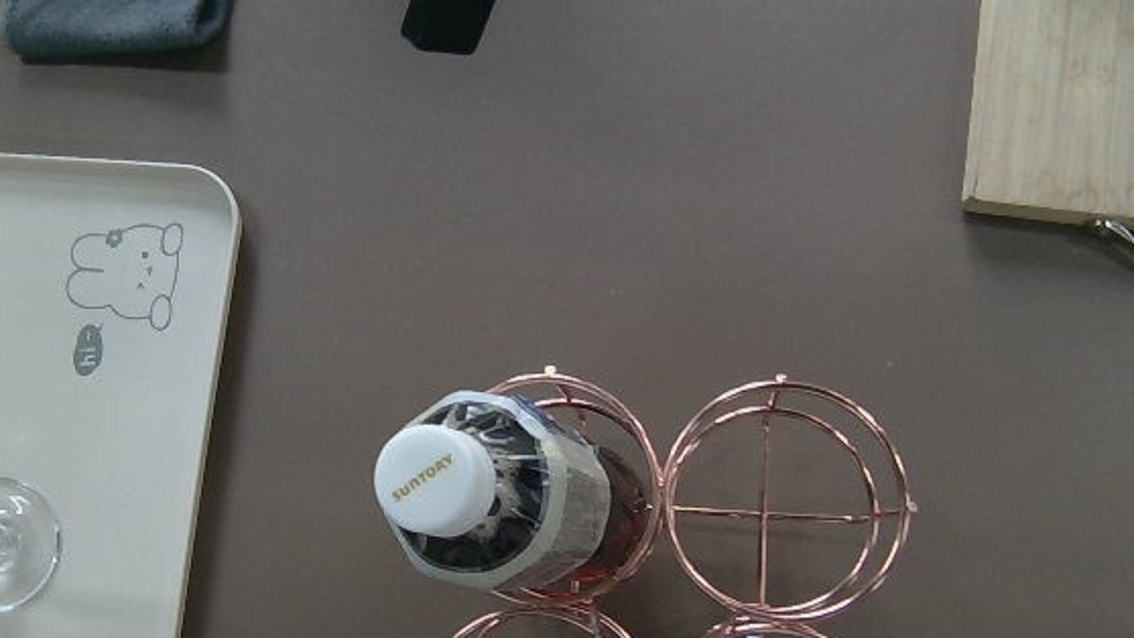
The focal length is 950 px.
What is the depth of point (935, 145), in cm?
48.1
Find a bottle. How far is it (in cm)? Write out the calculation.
Pixel: (486, 531)
Endpoints: (458, 582), (554, 422)
Span in the image = √((554 − 458)² + (582 − 422)²) = 187 px
Physical span ≈ 6.1 cm
Distance = focal length × physical span ÷ span in the image = 950 × 6.1 ÷ 187 = 31.0 cm
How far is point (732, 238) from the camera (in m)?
0.49
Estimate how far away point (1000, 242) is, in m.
0.47
